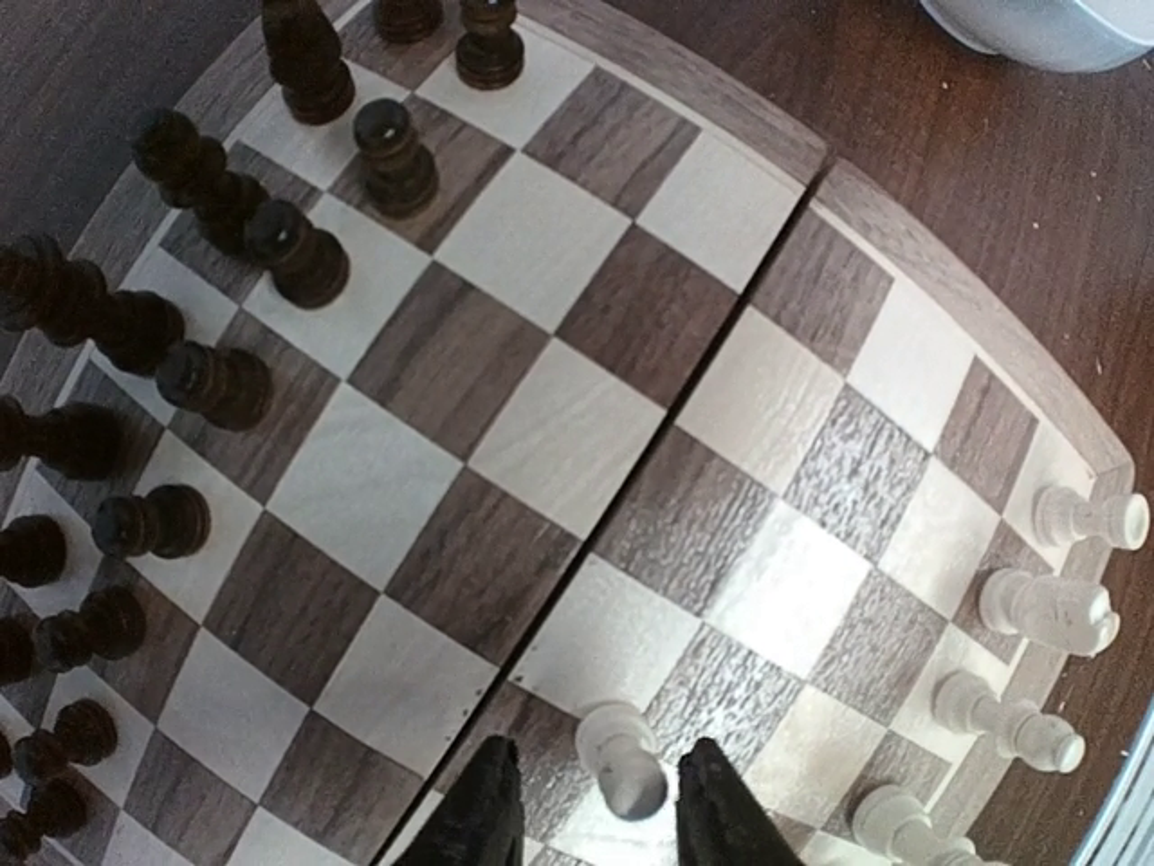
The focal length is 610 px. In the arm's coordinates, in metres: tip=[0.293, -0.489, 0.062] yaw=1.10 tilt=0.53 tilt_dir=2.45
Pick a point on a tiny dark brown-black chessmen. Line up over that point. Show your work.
Tiny dark brown-black chessmen: pixel (307, 260)
Where the gripper would land: (587, 725)
Offset right in the picture: about -0.053 m
Offset up in the picture: about 0.087 m
Picture right, in the arm's axes = (cos(yaw), sin(yaw)) = (cos(1.10), sin(1.10)) = (0.454, 0.891)
Picture up, in the arm's axes = (-sin(yaw), cos(yaw)) = (-0.891, 0.454)
Move = offset right * picture right + offset up * picture up = -0.053 * (0.454, 0.891) + 0.087 * (-0.891, 0.454) = (-0.102, -0.008) m
Goal = tip + move = (0.293, -0.489) + (-0.102, -0.008) = (0.191, -0.497) m
Distance to move = sqrt((-0.102)^2 + (-0.008)^2) = 0.102 m
Lined up to begin with (within 0.02 m)? 0.102 >= 0.02, so no
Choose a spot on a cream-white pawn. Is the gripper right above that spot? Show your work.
Cream-white pawn: pixel (1064, 614)
Where the gripper would land: (587, 725)
Offset right in the picture: about 0.105 m
Offset up in the picture: about 0.017 m
Picture right, in the arm's axes = (cos(yaw), sin(yaw)) = (cos(1.10), sin(1.10)) = (0.454, 0.891)
Picture up, in the arm's axes = (-sin(yaw), cos(yaw)) = (-0.891, 0.454)
Move = offset right * picture right + offset up * picture up = 0.105 * (0.454, 0.891) + 0.017 * (-0.891, 0.454) = (0.033, 0.101) m
Goal = tip + move = (0.293, -0.489) + (0.033, 0.101) = (0.326, -0.388) m
Distance to move = sqrt(0.033^2 + 0.101^2) = 0.106 m
Lined up (within 0.02 m)? 0.106 >= 0.02, so no
